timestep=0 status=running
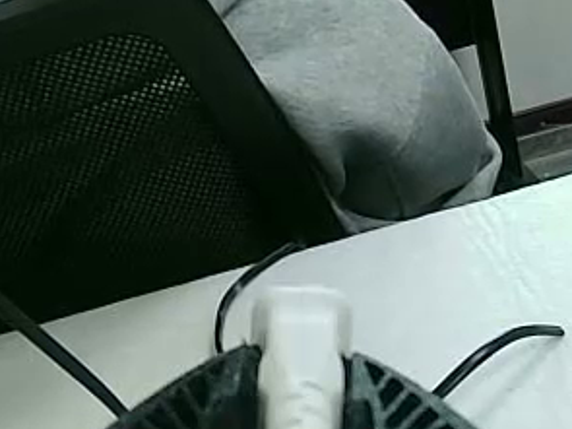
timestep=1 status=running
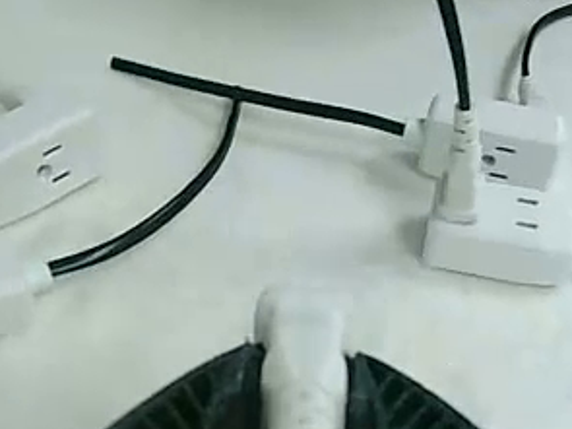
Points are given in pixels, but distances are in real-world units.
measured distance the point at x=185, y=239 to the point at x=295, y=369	17.4 centimeters
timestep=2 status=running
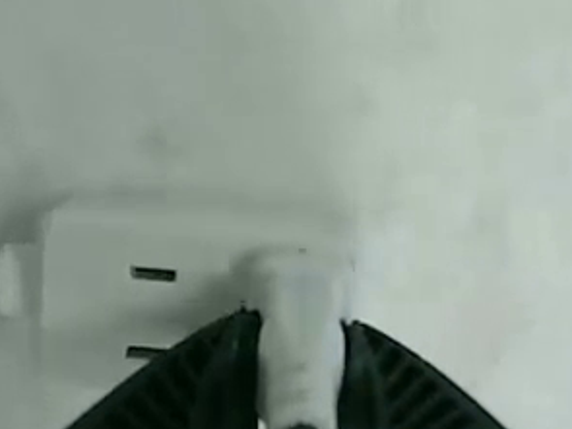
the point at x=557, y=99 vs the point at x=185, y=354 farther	The point at x=557, y=99
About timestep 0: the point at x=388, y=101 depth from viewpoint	54.1 centimeters
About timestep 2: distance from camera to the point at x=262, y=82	14.2 centimeters
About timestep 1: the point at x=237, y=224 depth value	29.8 centimeters
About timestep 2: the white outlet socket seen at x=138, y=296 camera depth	13.9 centimeters
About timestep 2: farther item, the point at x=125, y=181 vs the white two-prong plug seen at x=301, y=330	The point at x=125, y=181
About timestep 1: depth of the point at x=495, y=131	30.0 centimeters
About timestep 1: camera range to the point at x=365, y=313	27.2 centimeters
